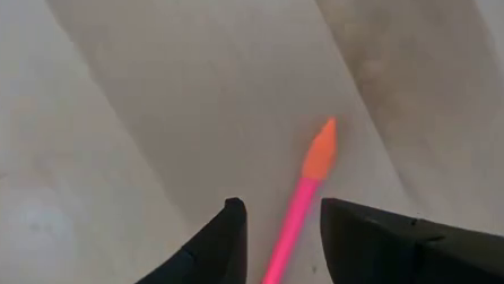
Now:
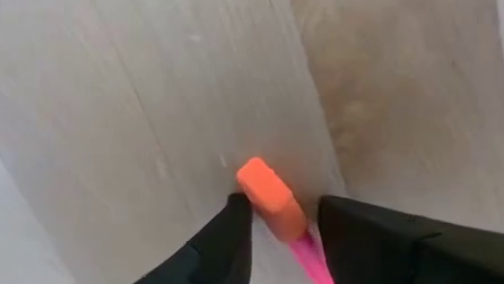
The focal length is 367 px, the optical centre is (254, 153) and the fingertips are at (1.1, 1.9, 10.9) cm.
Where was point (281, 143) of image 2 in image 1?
[329, 105]
